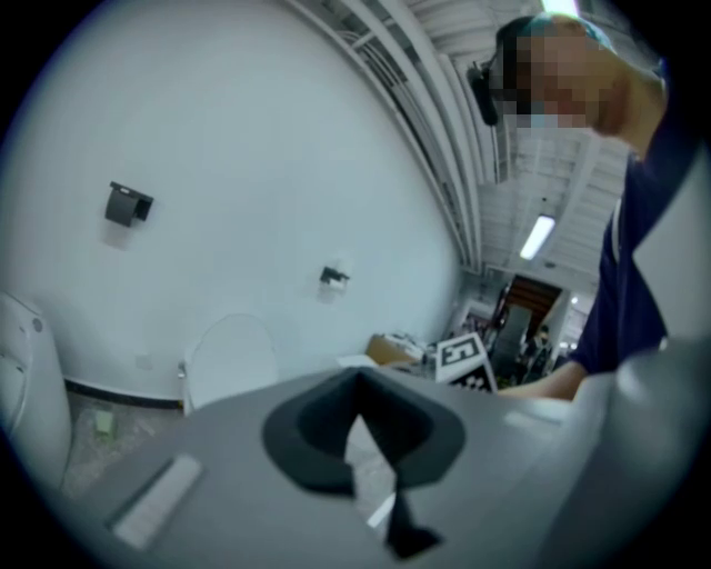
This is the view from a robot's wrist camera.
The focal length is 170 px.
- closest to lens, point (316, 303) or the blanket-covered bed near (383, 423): not in frame
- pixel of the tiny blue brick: not found
